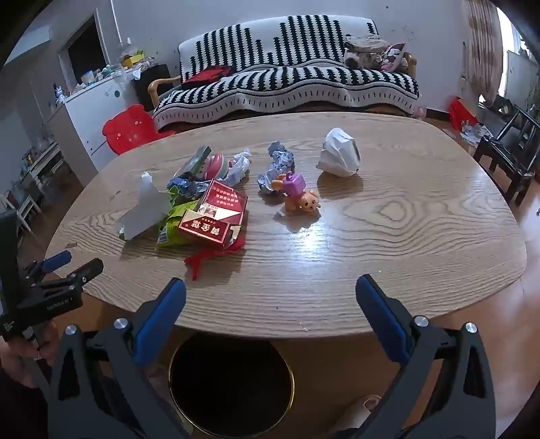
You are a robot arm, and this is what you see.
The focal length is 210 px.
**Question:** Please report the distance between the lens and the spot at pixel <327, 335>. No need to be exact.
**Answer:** around 16 centimeters

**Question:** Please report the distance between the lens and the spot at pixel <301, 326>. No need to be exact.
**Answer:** around 17 centimeters

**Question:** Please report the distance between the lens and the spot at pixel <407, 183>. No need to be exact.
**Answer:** around 28 centimeters

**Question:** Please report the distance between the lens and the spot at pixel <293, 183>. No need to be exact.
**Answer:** around 24 centimeters

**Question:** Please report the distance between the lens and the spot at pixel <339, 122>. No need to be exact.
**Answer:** around 45 centimeters

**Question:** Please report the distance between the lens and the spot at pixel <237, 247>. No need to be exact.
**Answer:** around 24 centimeters

